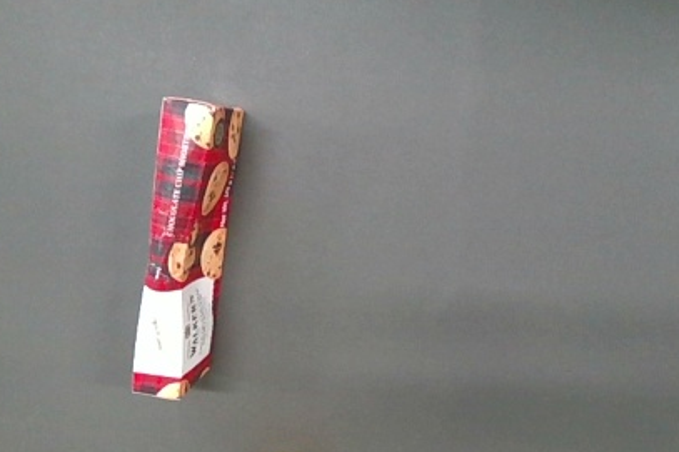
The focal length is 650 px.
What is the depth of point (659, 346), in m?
0.583
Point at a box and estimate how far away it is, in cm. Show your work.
Location: (199, 140)
Opposite edges: (164, 397), (204, 101)
Apparent size = √((204 − 164)² + (397 − 101)²) = 299 px
Real size ≈ 22.5 cm
Depth = focal length × real size / apparent size = 650 × 22.5 / 299 = 48.9 cm
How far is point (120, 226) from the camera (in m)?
0.548
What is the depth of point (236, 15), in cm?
52.0
